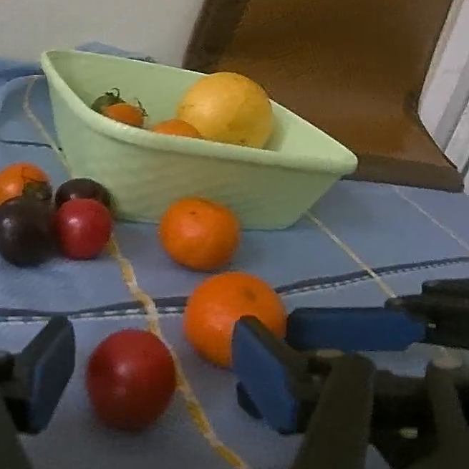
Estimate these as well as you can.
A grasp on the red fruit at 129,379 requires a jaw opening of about 28 millimeters.
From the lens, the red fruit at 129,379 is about 151 millimeters away.
